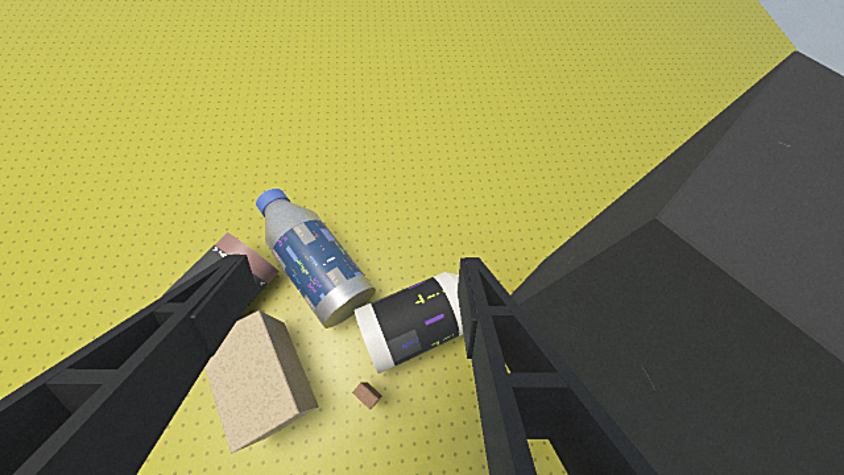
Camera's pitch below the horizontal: 66 deg
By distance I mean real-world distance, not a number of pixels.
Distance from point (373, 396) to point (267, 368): 8.1 centimetres
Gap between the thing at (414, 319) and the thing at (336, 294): 0.5 centimetres
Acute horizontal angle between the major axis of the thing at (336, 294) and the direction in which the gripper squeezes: 50 deg
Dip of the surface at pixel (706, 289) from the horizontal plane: 90 deg
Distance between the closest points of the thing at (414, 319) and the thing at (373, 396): 1.2 centimetres
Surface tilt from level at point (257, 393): 0 deg
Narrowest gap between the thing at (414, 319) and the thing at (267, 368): 5.9 centimetres
